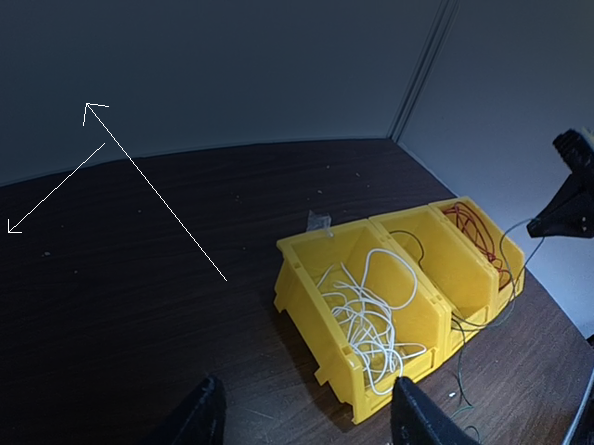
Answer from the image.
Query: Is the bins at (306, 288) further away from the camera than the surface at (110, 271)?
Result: no
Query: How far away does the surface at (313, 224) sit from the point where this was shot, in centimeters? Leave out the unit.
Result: 32.0
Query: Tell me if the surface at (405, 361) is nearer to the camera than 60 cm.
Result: yes
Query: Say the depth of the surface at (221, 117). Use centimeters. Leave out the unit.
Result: 52.5
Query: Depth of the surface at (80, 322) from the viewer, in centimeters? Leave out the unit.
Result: 25.4
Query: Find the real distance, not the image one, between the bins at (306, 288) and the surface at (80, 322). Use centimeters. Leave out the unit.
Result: 23.5
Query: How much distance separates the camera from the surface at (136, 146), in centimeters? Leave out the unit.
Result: 47.2
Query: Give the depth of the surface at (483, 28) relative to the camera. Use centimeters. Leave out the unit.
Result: 51.5
